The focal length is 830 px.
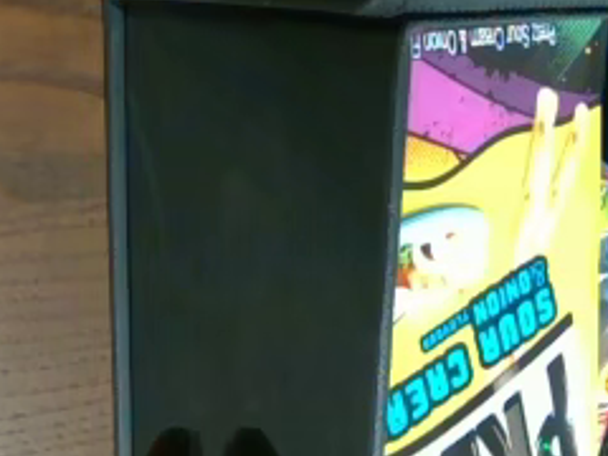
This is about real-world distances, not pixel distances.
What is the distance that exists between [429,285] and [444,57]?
3.8 cm

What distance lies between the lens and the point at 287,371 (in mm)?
131

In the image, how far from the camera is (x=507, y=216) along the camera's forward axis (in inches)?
6.16

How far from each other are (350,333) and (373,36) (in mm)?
41

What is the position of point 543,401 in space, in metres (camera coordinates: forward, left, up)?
(0.174, -0.047, -0.035)

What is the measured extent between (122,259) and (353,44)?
0.285 feet

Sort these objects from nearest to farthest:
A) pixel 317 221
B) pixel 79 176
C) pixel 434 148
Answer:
pixel 317 221
pixel 434 148
pixel 79 176

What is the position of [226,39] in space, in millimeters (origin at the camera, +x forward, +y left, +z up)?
(129, 12, 30)

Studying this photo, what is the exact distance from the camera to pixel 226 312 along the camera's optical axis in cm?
14.3

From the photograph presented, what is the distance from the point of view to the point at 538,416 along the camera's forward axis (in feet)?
0.571

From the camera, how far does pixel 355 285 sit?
4.51 inches

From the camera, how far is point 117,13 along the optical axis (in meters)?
0.156

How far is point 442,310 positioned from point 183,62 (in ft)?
0.204

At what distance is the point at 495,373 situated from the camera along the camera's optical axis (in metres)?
0.161

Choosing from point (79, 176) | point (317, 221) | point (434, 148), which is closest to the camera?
point (317, 221)

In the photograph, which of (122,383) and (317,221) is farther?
(122,383)

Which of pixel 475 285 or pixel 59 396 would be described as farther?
pixel 59 396

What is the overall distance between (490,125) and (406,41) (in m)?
0.052

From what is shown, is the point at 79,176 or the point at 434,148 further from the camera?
the point at 79,176

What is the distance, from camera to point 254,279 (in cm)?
13.4

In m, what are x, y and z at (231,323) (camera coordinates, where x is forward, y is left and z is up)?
(0.142, 0.013, -0.016)

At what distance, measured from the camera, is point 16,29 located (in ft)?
0.482

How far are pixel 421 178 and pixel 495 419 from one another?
5.3cm
